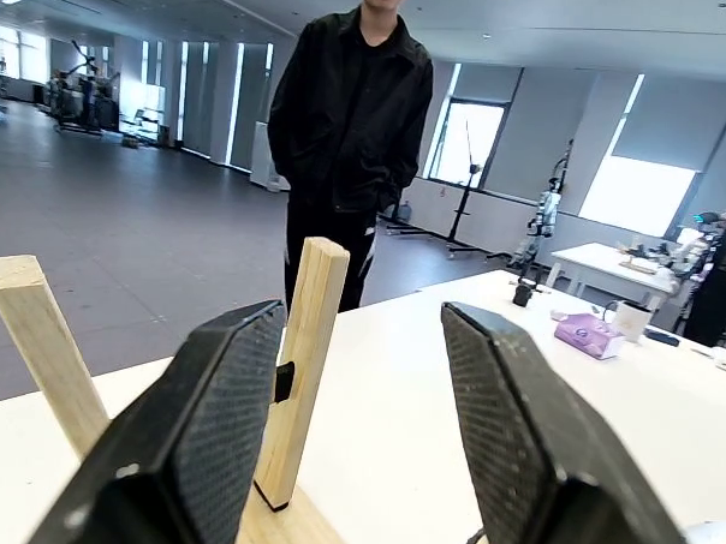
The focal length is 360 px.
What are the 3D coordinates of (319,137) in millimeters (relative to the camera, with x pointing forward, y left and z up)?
(1000, 116, 358)

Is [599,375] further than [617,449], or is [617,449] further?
[599,375]

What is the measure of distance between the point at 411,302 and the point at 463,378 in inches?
34.39

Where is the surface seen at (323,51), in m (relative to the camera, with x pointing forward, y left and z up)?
(0.982, 0.099, 0.568)

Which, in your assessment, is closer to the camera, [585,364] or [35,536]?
[35,536]

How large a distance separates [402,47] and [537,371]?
1110 mm

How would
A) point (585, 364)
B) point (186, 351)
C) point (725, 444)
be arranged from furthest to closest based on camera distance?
point (585, 364) > point (725, 444) > point (186, 351)

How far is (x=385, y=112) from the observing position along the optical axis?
3.280ft

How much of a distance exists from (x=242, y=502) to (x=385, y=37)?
112.8cm

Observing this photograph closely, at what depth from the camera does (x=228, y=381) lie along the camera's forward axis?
0.217 ft

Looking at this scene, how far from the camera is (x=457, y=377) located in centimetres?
8.3

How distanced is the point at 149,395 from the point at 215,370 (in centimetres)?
1.0

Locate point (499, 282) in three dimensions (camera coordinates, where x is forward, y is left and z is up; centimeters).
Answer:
(131.1, -49.6, -4.0)

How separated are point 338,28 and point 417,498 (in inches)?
41.97

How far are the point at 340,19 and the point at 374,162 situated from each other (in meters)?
0.36

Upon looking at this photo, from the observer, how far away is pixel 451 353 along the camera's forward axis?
0.09 metres

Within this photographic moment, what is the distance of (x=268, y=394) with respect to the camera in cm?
8.9

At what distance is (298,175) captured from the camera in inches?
41.00

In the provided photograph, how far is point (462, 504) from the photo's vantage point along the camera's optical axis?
370 millimetres

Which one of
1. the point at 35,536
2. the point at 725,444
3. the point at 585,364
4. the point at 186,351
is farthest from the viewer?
the point at 585,364

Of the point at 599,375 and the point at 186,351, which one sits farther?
the point at 599,375

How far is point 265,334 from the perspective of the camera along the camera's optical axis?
0.283 ft

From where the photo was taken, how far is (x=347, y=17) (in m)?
0.99
